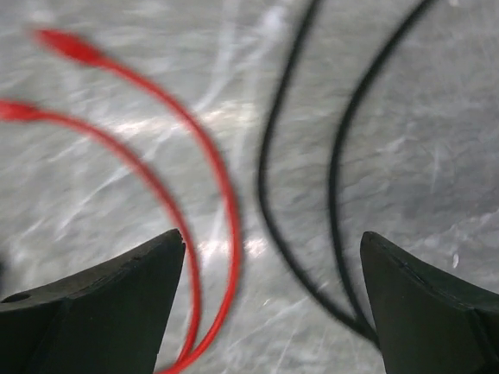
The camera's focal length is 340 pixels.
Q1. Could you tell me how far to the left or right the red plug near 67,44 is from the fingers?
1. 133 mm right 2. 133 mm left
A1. 2

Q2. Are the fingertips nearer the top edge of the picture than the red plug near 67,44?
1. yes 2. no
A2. 2

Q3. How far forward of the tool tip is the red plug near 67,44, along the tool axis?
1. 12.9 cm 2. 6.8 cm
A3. 1

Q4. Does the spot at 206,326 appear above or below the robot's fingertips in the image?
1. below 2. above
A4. 1

